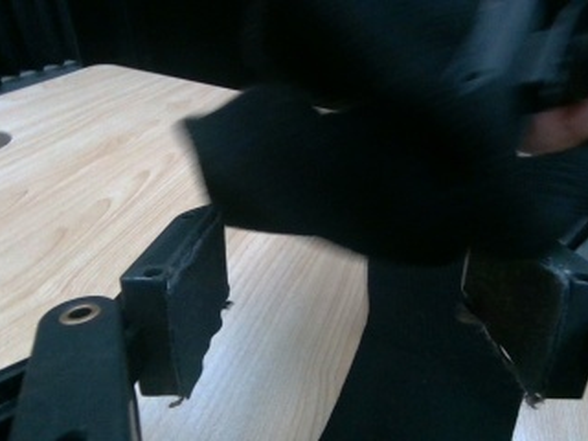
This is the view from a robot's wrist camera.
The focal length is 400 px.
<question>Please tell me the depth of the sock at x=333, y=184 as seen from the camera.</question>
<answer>It's roughly 3.5 inches from the lens.</answer>
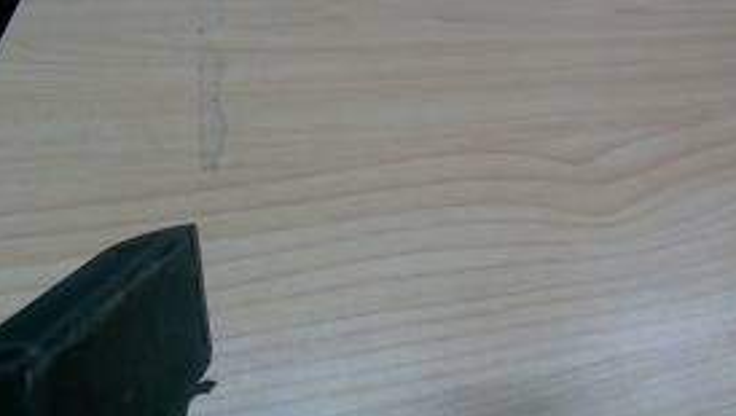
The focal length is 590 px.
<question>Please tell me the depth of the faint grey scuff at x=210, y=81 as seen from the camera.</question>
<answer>It's roughly 9.1 inches from the lens.</answer>
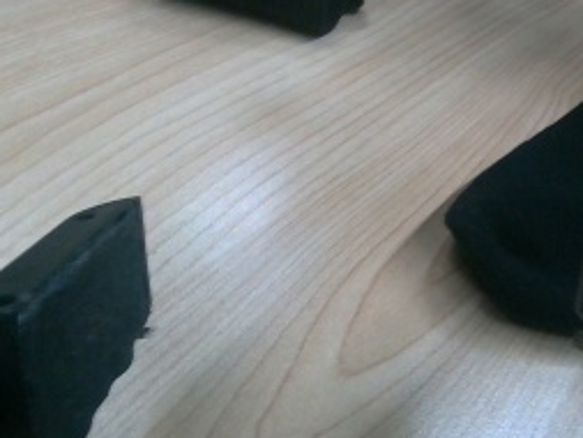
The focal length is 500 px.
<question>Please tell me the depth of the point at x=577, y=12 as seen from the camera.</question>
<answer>It's roughly 10.5 inches from the lens.</answer>
